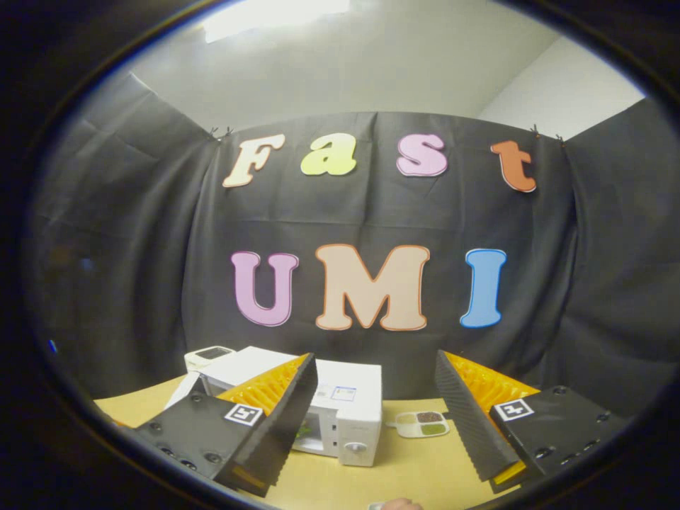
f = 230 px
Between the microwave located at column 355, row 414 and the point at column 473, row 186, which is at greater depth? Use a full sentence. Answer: Of the two, the microwave located at column 355, row 414 and the point at column 473, row 186, the farther is the point at column 473, row 186.
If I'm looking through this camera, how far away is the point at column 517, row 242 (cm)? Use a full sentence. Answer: Along the camera's viewing axis, the point at column 517, row 242 is 61.0 cm out.
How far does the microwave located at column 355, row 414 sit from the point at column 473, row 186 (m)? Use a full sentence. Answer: In the real scene, the point at column 473, row 186 and the microwave located at column 355, row 414 are separated by 0.834 m, point to point.
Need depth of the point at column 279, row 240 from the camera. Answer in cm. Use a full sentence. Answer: The range from the camera to the point at column 279, row 240 is 80.0 cm.
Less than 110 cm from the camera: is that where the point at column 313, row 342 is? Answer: Yes
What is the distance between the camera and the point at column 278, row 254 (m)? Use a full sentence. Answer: Looking through the camera, the point at column 278, row 254 is about 0.791 m away.
